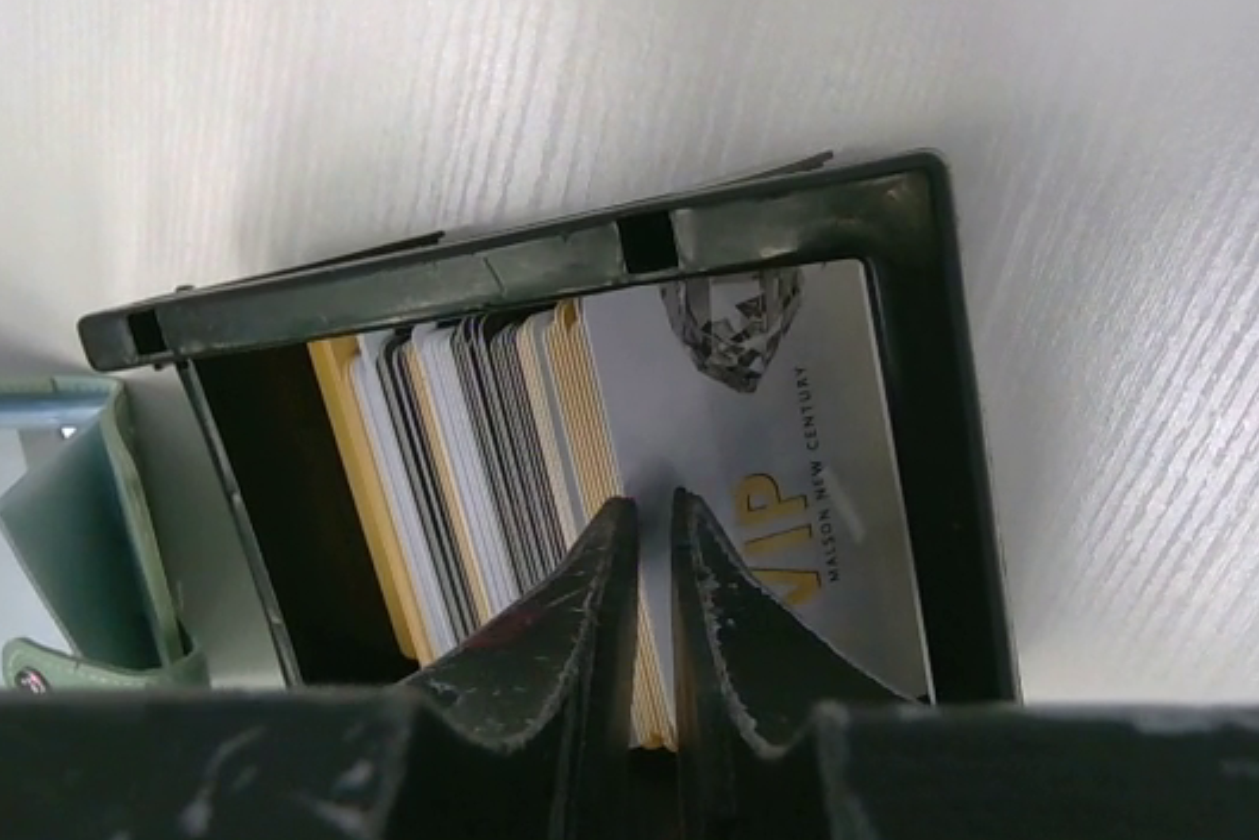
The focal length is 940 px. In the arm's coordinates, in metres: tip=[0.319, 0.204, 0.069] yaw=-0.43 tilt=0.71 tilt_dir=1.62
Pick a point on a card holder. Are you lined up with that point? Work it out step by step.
Card holder: at (41, 584)
Spot straight below the gripper: (754, 421)
Error right in the image ≈ -0.148 m
Error up in the image ≈ -0.038 m
Image right, in the arm's axes = (cos(yaw), sin(yaw)) = (cos(-0.43), sin(-0.43)) = (0.909, -0.417)
Image up, in the arm's axes = (-sin(yaw), cos(yaw)) = (0.417, 0.909)
Move = error right × image right + error up × image up = -0.148 × (0.909, -0.417) + (-0.038) × (0.417, 0.909) = (-0.150, 0.027) m
Goal = tip + move = (0.319, 0.204) + (-0.150, 0.027) = (0.169, 0.231) m
Distance to move = √((-0.150)² + 0.027²) = 0.152 m
Lined up (within 0.02 m)? 0.152 ≥ 0.02, so no
